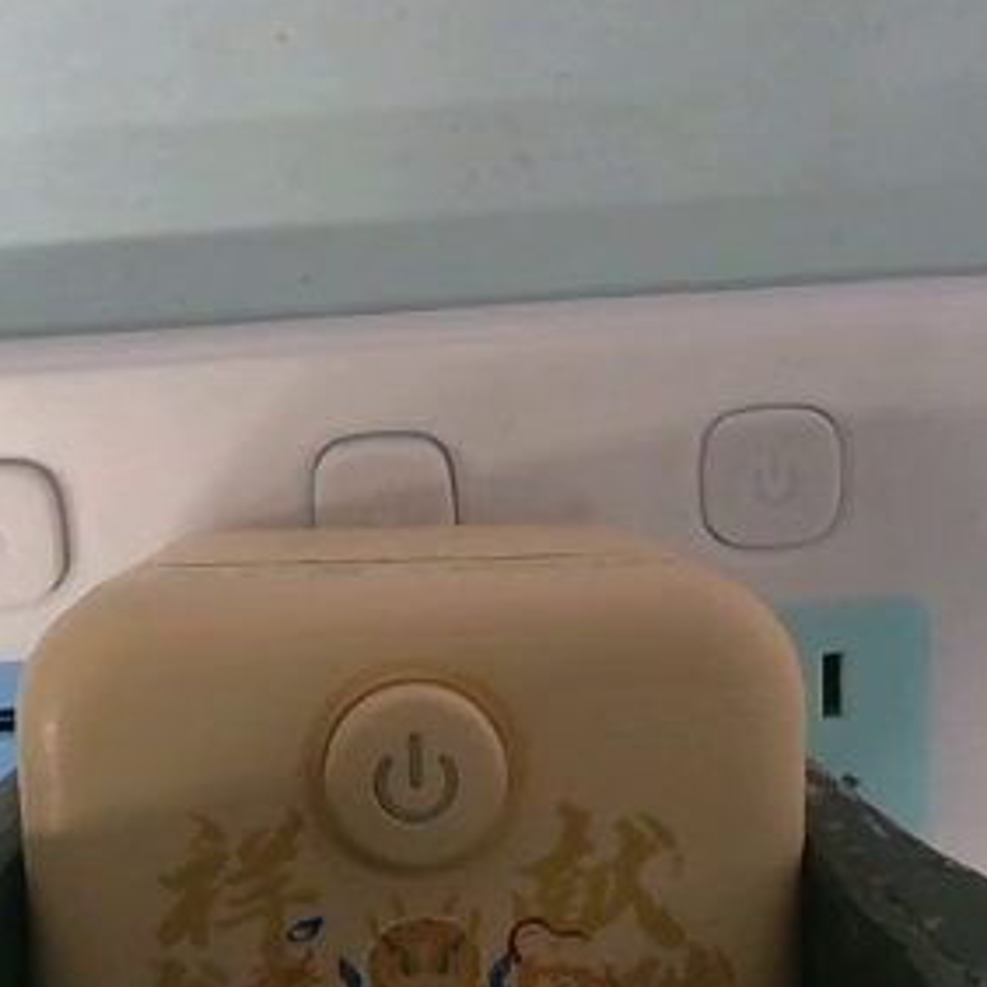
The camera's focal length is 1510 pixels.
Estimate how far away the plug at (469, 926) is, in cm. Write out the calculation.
Actual size ≈ 5.4 cm
Opposite edges: (37, 940), (800, 917)
Apparent size = √((800 − 37)² + (940 − 917)²) = 763 px
Distance from the camera = focal length × actual size ÷ apparent size = 1510 × 5.4 ÷ 763 = 10.7 cm
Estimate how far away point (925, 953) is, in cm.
9.0
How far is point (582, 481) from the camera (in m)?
0.157
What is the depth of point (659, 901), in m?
0.105
